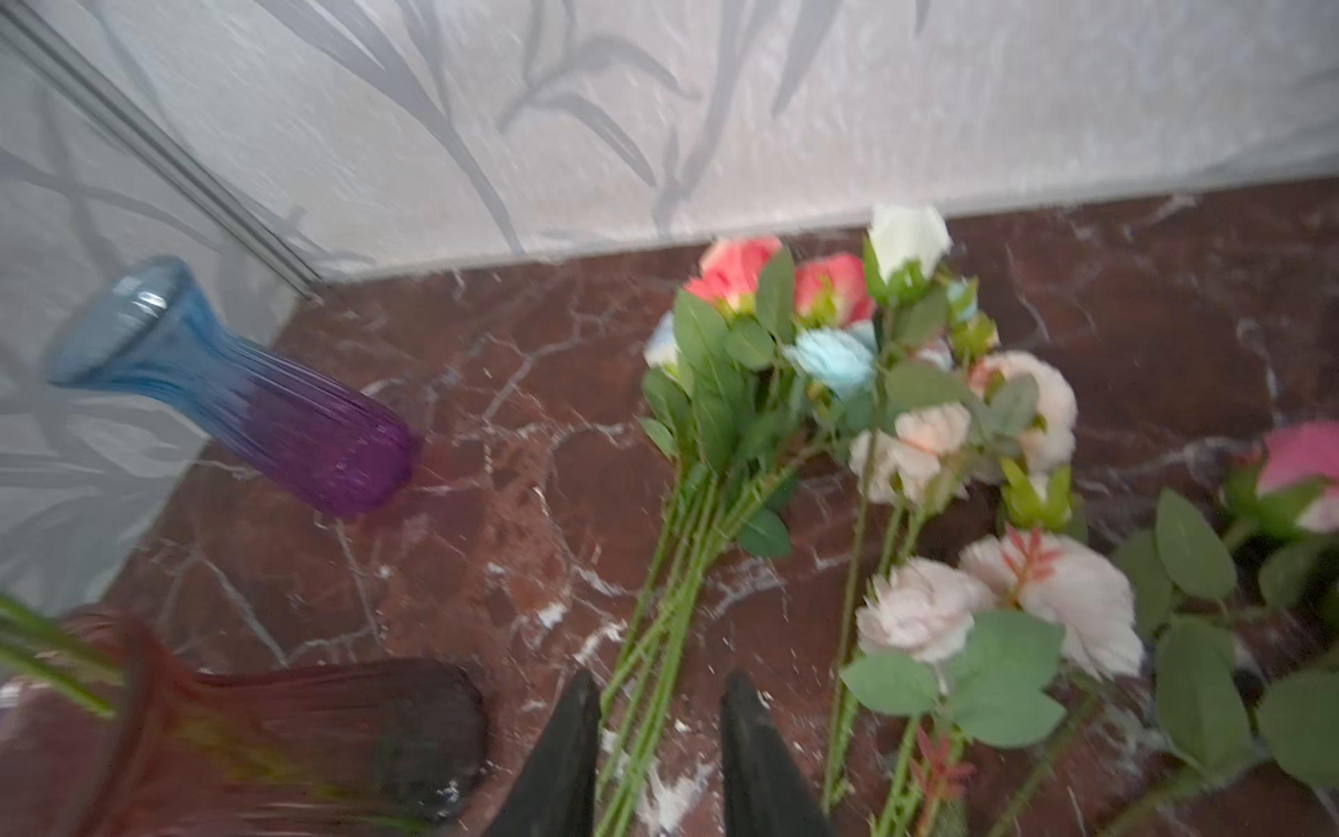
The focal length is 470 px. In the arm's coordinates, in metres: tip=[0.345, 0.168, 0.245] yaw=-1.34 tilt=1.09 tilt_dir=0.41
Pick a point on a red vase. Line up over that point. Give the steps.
Red vase: pixel (341, 751)
Spot straight below the gripper: (771, 736)
Offset right in the picture ≈ -0.210 m
Offset up in the picture ≈ -0.005 m
Picture right, in the arm's axes = (cos(yaw), sin(yaw)) = (cos(-1.34), sin(-1.34)) = (0.229, -0.973)
Picture up, in the arm's axes = (-sin(yaw), cos(yaw)) = (0.973, 0.229)
Move = offset right × picture right + offset up × picture up = -0.210 × (0.229, -0.973) + (-0.005) × (0.973, 0.229) = (-0.053, 0.203) m
New position = tip + move = (0.345, 0.168) + (-0.053, 0.203) = (0.292, 0.371) m
Distance to move = √((-0.053)² + 0.203²) = 0.210 m
Lined up to begin with (within 0.02 m)? 0.210 ≥ 0.02, so no
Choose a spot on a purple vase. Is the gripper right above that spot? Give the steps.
Purple vase: pixel (318, 437)
Spot straight below the gripper: (771, 736)
Offset right in the picture ≈ -0.327 m
Offset up in the picture ≈ 0.199 m
Picture right, in the arm's axes = (cos(yaw), sin(yaw)) = (cos(-1.34), sin(-1.34)) = (0.229, -0.973)
Picture up, in the arm's axes = (-sin(yaw), cos(yaw)) = (0.973, 0.229)
Move = offset right × picture right + offset up × picture up = -0.327 × (0.229, -0.973) + 0.199 × (0.973, 0.229) = (0.119, 0.364) m
New position = tip + move = (0.345, 0.168) + (0.119, 0.364) = (0.464, 0.532) m
Distance to move = √(0.119² + 0.364²) = 0.383 m
Lined up (within 0.02 m)? 0.383 ≥ 0.02, so no
